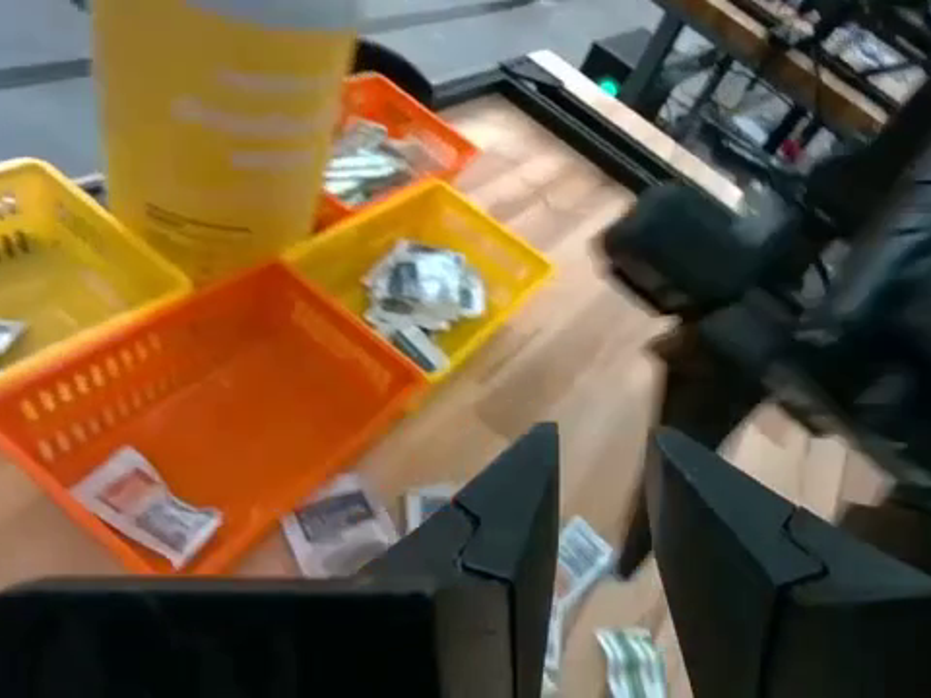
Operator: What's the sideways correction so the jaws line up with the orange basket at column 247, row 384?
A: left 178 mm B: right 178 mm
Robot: A
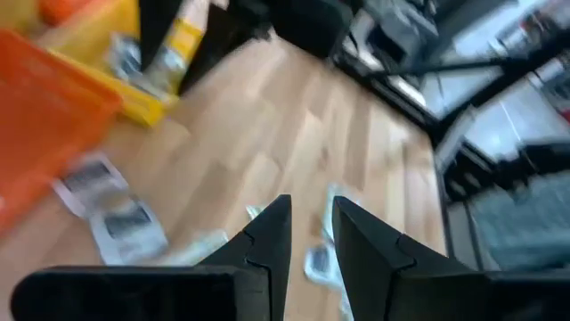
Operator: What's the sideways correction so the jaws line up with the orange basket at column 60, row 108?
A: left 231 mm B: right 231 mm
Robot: A
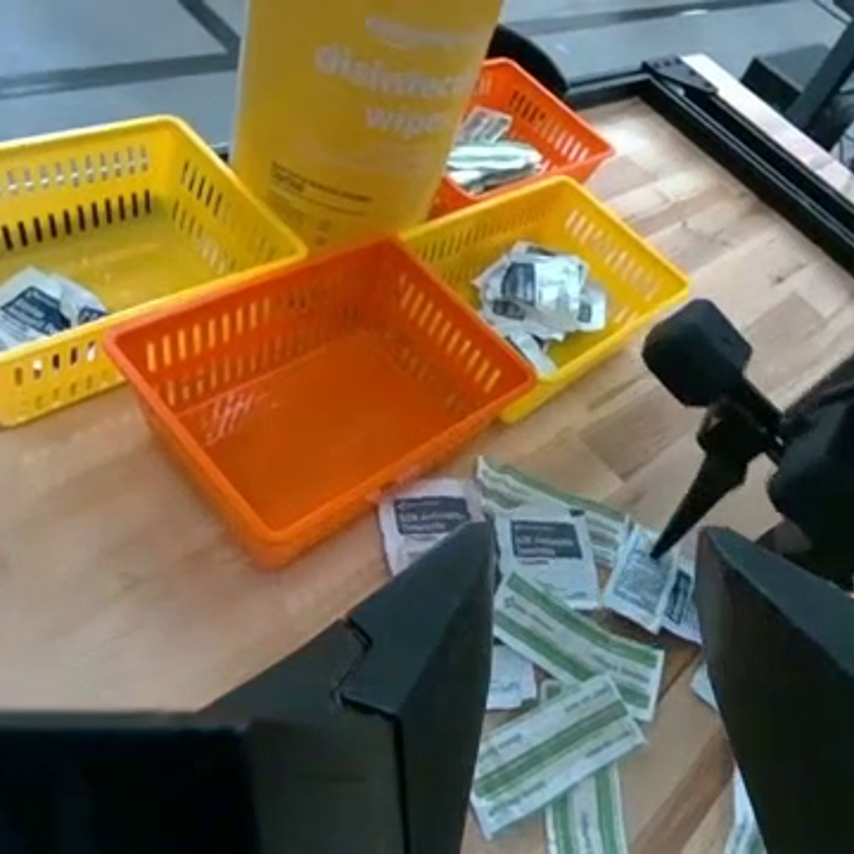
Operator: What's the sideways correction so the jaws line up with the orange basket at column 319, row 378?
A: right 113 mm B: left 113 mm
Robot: B
